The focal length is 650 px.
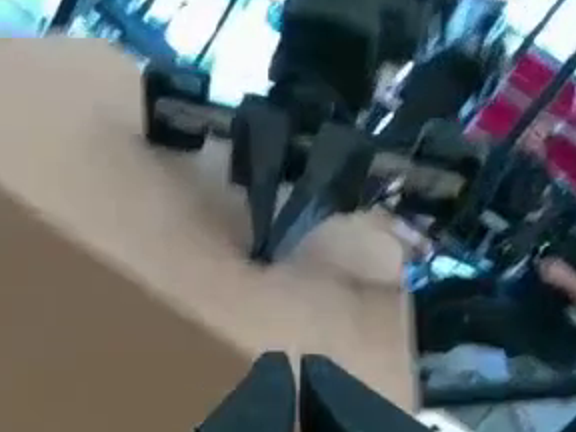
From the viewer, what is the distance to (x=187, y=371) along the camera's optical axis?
0.732 feet

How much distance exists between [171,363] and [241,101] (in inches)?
6.81

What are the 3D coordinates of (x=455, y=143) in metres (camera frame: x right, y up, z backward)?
(0.084, 0.036, -0.339)

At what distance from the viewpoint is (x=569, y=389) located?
0.787 m

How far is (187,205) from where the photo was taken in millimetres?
298

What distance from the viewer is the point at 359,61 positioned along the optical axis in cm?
33.4

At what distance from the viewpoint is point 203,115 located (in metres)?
0.351

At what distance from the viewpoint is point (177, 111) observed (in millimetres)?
346

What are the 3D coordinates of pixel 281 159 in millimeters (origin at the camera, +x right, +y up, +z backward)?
(-4, 28, -326)

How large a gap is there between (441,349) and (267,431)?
2.864 meters

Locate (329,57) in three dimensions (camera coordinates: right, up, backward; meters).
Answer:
(0.020, 0.080, -0.341)

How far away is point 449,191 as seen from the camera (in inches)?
13.97

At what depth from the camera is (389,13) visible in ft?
1.101

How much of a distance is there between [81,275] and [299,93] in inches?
6.59

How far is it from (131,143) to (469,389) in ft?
2.107

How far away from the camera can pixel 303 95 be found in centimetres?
34.3

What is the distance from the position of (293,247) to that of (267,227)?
16mm
